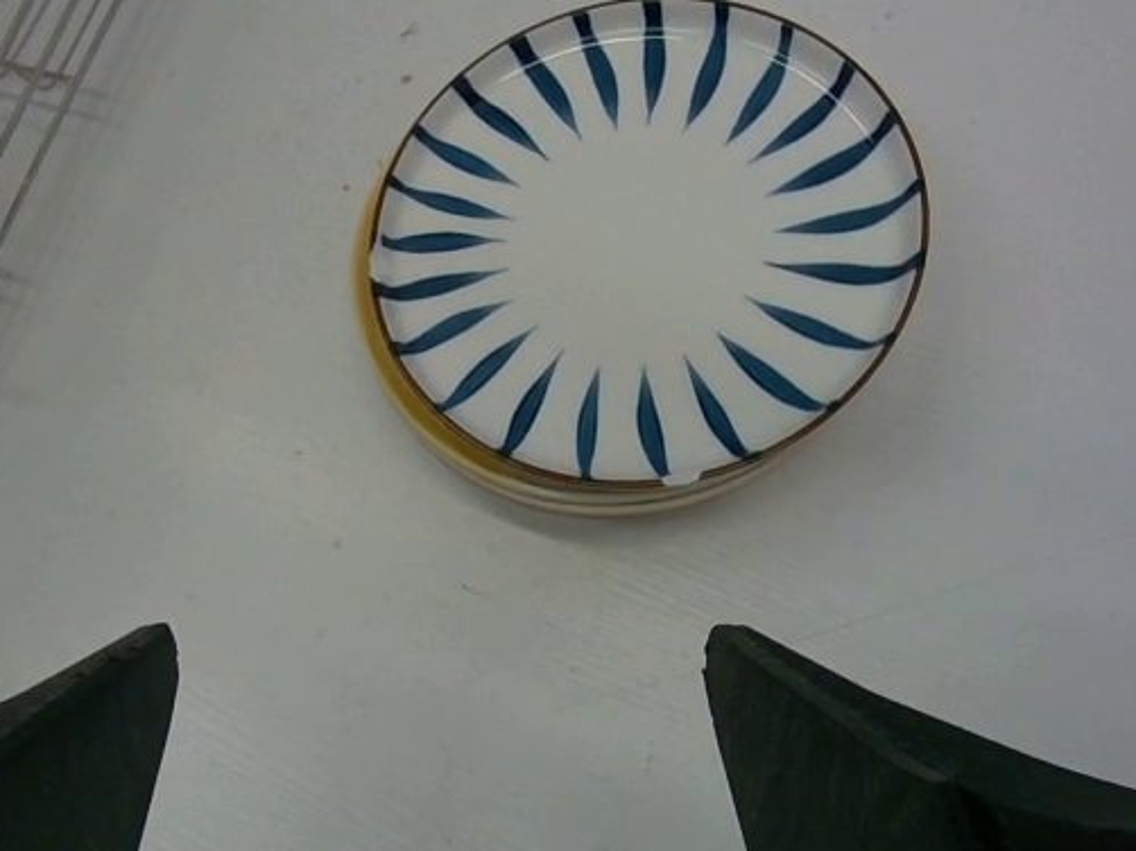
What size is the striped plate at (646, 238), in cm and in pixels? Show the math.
True size ~ 20.6 cm
Edge pixels: (414, 426), (865, 72)
Size in the image = sqrt((865 - 414)**2 + (426 - 72)**2) = 573 px
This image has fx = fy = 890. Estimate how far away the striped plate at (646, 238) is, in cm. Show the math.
Depth = focal length * true size / size in the image = 890 * 20.6 / 573 = 32.0 cm
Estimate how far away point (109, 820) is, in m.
0.120
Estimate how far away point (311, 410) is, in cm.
40.4
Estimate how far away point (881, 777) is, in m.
0.089
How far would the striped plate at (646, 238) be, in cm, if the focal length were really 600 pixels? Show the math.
Depth = focal length * true size / size in the image = 600 * 20.6 / 573 = 21.6 cm
